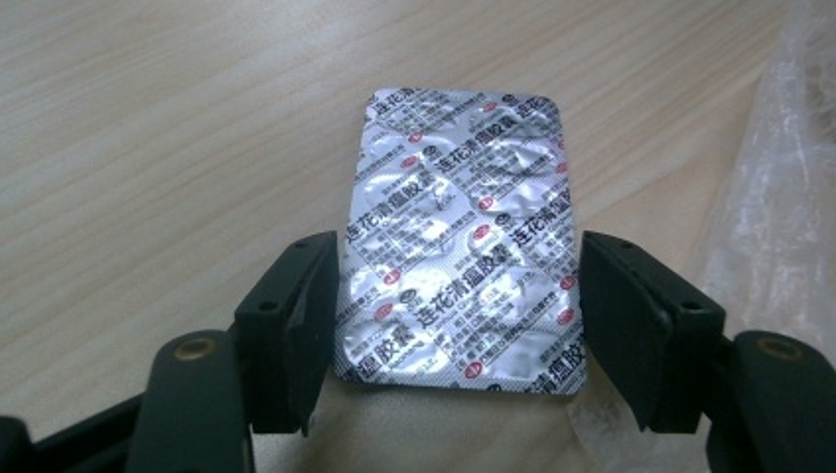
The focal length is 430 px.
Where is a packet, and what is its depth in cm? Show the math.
Position in the image: (460, 310)
Opposite edges: (347, 233), (571, 245)
Span in pixels = √((571 - 347)² + (245 - 233)²) = 224 px
Physical span ≈ 4.9 cm
Distance = focal length · physical span / span in pixels = 430 · 4.9 / 224 = 9.4 cm
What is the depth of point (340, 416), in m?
0.097
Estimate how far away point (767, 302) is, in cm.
10.8
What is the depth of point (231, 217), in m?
0.119
